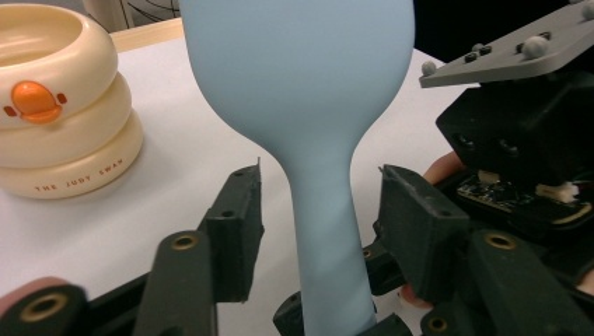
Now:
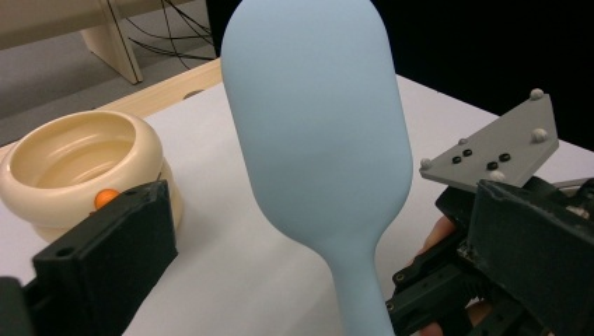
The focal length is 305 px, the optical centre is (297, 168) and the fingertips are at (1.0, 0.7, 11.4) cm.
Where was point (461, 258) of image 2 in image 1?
[462, 197]
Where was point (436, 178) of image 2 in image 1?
[443, 79]
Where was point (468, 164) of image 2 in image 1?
[487, 58]
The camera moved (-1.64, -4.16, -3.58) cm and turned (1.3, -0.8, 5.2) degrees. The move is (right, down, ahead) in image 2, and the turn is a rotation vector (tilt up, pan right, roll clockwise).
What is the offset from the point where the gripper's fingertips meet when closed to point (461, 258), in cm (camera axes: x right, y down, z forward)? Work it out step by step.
In image 1: (462, 197)
Lens distortion: small
Without the rotation = (462, 197) rotated by (-1.3, 0.8, -5.2) degrees = (470, 189)
Parallax in y = 189 - 258 = -69 px
Pixels from centre = 189 - 168 = 21 px
Depth = (focal length * move down - pixels from centre * move ahead) / parallax = (305 * (-4.16) - 21 * (-3.58)) / (-69) = (-1268.8 - (-75.18)) / (-69) = -1193.62 / (-69) = 17.3 cm
Right of the camera ≈ 9.5 cm
Down from the camera ≈ 5.1 cm
From the fingertips = (right, down, depth) - fingertips = (9.5, 5.1, 17.3) - (1.0, 0.7, 11.4) = (8.5, 4.4, 5.9) cm
Between the fingers? no
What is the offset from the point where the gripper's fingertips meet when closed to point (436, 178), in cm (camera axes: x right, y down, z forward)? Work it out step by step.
In image 1: (443, 79)
Lens distortion: small
Without the rotation = (443, 79) rotated by (-1.3, 0.8, -5.2) degrees = (439, 73)
Parallax in y = 73 - 178 = -105 px
Pixels from centre = 73 - 168 = -95 px
Depth = (focal length * move down - pixels from centre * move ahead) / parallax = (305 * (-4.16) - (-95) * (-3.58)) / (-105) = (-1268.8 - 340.1) / (-105) = -1608.9 / (-105) = 15.3 cm
Right of the camera = (x - centre x) * depth / focal length = (436 - 297) * 15.3 / 305 = 7.0 cm
Down from the camera = (y - centre y) * depth / focal length = (178 - 168) * 15.3 / 305 = 0.5 cm
From the fingertips = (right, down, depth) - fingertips = (7.0, 0.5, 15.3) - (1.0, 0.7, 11.4) = (6.0, -0.2, 3.9) cm
Between the fingers? no
